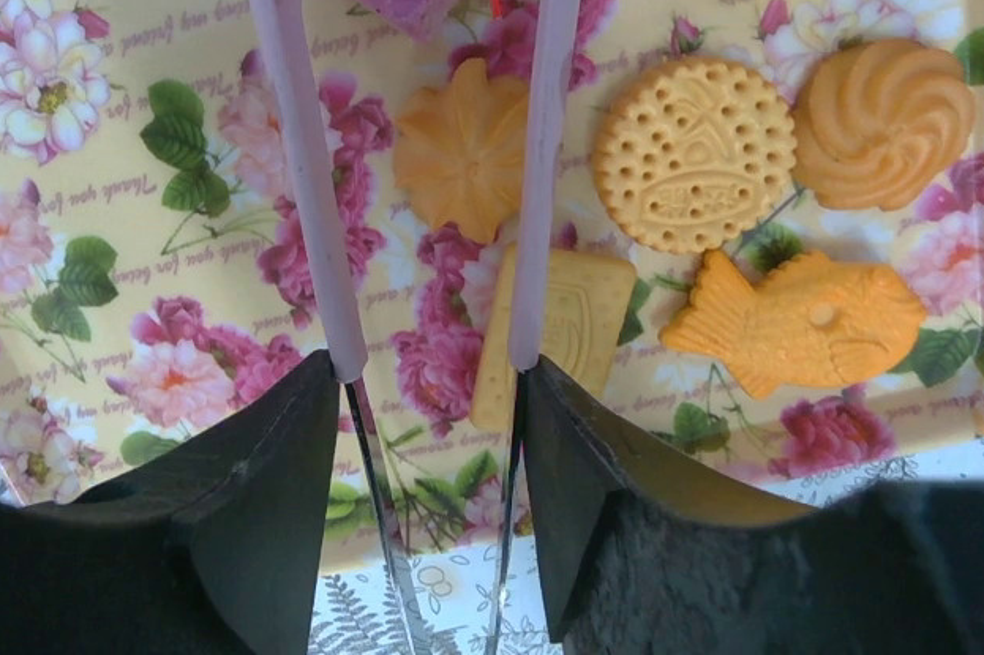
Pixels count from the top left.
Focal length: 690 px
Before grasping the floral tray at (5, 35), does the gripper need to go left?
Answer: Yes
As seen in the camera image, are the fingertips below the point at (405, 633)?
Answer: No.
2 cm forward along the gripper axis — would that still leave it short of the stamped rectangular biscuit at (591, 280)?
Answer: Yes
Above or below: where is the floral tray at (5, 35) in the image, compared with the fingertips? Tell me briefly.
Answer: In the image, the floral tray at (5, 35) is above the fingertips.
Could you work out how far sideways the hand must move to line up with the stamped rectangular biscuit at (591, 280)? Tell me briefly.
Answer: My estimate is 4.2 cm right.
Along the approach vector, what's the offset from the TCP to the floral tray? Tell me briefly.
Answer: 7.8 cm forward.
